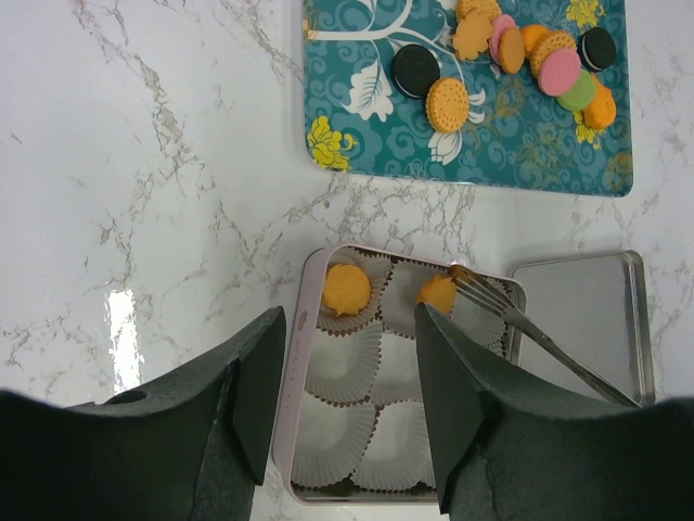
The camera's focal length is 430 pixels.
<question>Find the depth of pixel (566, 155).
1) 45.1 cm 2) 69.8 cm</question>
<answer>1</answer>
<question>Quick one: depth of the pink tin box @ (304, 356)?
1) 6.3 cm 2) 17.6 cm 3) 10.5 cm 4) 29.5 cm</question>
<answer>4</answer>
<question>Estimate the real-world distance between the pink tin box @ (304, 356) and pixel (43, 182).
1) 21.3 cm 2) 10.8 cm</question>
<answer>1</answer>
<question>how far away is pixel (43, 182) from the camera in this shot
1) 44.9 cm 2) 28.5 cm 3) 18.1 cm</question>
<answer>2</answer>
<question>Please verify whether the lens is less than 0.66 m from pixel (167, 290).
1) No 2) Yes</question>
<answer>2</answer>
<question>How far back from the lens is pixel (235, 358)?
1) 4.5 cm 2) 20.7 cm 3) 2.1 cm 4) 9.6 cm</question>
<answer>4</answer>
